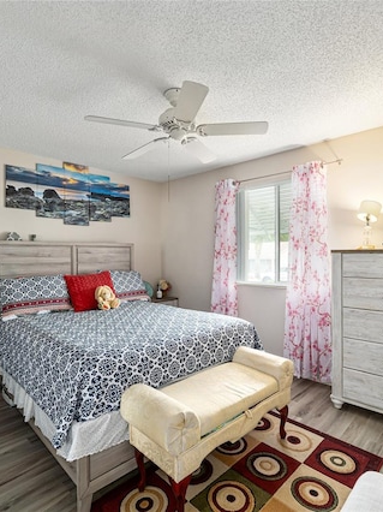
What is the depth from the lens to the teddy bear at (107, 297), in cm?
318.2
